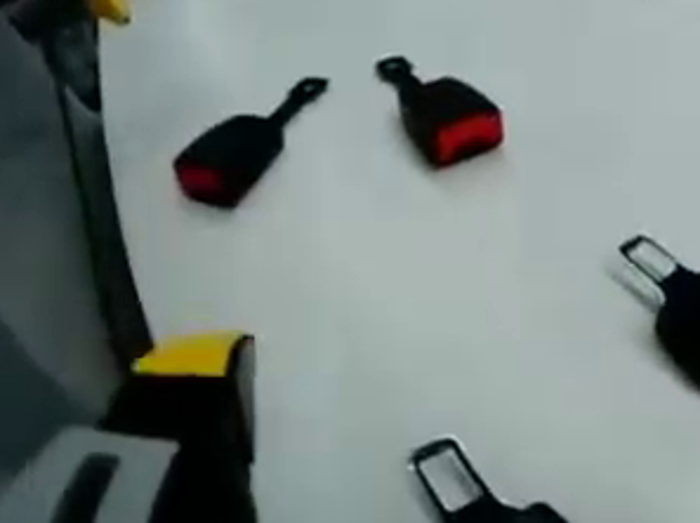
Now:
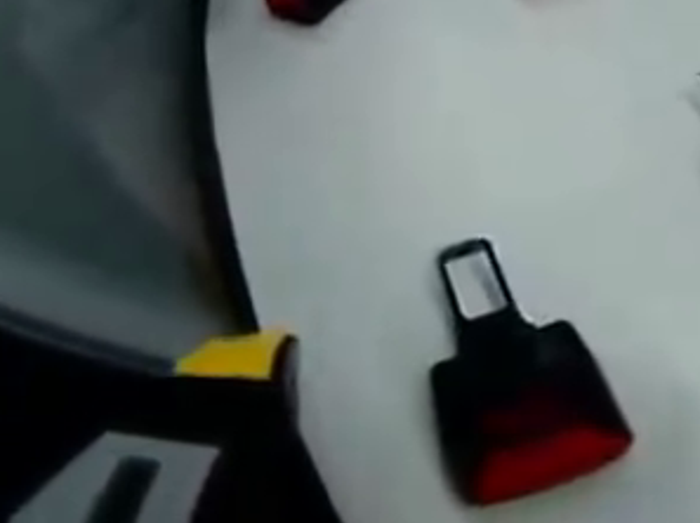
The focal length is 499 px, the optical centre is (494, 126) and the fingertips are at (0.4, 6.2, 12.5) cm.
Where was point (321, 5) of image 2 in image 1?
[235, 187]
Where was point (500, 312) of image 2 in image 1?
[478, 500]
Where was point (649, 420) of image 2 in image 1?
out of view
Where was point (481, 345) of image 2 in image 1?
out of view
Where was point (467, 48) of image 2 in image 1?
[389, 236]
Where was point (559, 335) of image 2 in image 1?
[540, 514]
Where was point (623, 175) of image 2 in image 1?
[559, 355]
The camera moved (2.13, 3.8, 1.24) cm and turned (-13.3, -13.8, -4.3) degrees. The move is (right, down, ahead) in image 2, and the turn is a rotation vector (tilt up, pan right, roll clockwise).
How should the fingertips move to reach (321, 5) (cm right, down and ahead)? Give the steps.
In image 1: (235, 187)
Lens distortion: too large to triangulate
Estimated depth ≈ 30.1 cm
Right of the camera ≈ -11.1 cm
Down from the camera ≈ -7.8 cm
From the fingertips = (right, down, depth) - fingertips = (-11.1, -7.8, 30.1) - (0.4, 6.2, 12.5) = (-11.5, -14.0, 17.6) cm
Between the fingers? no
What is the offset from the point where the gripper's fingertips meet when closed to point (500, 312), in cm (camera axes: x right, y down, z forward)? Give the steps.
In image 1: (478, 500)
Lens distortion: too large to triangulate
Estimated depth ≈ 15.2 cm
Right of the camera ≈ 0.2 cm
Down from the camera ≈ 5.9 cm
From the fingertips = (right, down, depth) - fingertips = (0.2, 5.9, 15.2) - (0.4, 6.2, 12.5) = (-0.2, -0.3, 2.7) cm
Between the fingers? no
